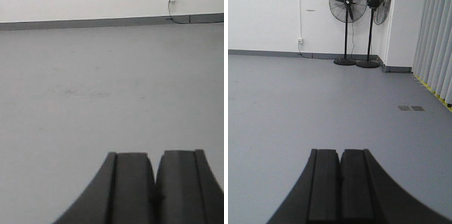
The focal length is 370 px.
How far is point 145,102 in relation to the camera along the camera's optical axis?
230.6 cm

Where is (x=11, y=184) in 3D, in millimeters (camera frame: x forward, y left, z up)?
(1715, 426, -309)

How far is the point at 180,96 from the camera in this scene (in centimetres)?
234.5

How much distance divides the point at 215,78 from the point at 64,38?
1.922m

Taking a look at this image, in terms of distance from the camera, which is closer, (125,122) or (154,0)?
(125,122)

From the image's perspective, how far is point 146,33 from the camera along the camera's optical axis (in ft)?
12.599

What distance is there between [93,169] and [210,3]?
2.923 metres

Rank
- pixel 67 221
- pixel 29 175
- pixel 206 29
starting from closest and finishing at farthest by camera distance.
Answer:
pixel 67 221, pixel 29 175, pixel 206 29

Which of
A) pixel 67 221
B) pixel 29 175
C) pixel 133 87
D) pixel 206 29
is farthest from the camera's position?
pixel 206 29

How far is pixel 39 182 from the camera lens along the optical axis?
1707 mm

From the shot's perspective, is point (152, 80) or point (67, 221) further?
point (152, 80)

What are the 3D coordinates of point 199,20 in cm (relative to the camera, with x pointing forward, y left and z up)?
(405.1, -97.6, 102.1)

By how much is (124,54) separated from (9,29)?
188.2 centimetres

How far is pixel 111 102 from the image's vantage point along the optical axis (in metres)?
2.360

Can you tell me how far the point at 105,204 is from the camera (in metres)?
0.112

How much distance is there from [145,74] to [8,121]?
1027 mm

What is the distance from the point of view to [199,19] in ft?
13.280

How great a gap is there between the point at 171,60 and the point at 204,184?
2.936 m

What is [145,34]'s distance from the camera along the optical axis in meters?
3.814

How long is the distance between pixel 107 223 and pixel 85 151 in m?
1.793

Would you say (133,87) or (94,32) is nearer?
(133,87)

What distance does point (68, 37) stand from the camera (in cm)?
395.9

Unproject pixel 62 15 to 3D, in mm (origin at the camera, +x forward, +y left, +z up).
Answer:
(4329, 561, 1114)
